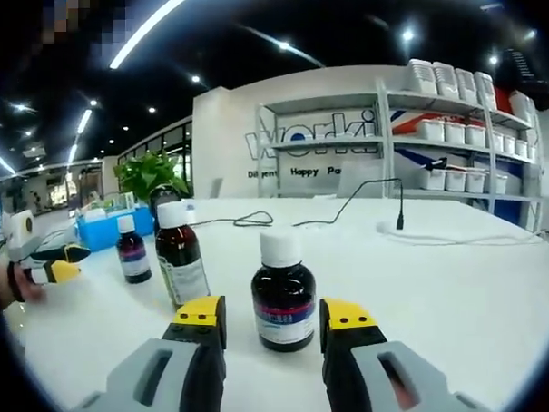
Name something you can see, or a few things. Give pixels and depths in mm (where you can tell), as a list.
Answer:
- squat bottle (283, 292): 115 mm
- black cable (400, 221)
- taller bottle (181, 256): 164 mm

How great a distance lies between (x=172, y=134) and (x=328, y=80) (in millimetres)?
3818

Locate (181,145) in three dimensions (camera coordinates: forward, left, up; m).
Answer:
(4.028, 2.198, 1.429)

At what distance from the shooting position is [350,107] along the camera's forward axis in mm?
2202

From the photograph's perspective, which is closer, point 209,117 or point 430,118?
point 430,118

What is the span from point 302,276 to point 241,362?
0.089 m

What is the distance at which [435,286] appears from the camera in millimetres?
161

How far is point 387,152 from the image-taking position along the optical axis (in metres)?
1.647

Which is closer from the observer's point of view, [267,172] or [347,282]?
[347,282]

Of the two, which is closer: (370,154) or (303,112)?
(370,154)

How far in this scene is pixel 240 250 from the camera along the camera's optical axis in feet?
1.181

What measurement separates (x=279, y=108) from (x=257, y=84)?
86.9 centimetres

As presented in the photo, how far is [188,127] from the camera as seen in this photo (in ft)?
12.773

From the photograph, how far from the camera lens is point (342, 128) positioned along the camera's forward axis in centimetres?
234.6

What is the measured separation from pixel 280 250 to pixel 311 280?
0.112 feet

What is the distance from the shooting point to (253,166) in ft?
9.752

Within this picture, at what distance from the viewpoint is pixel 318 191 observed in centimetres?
251.5

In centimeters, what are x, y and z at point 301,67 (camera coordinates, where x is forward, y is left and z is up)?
(241.3, -41.0, 216.2)
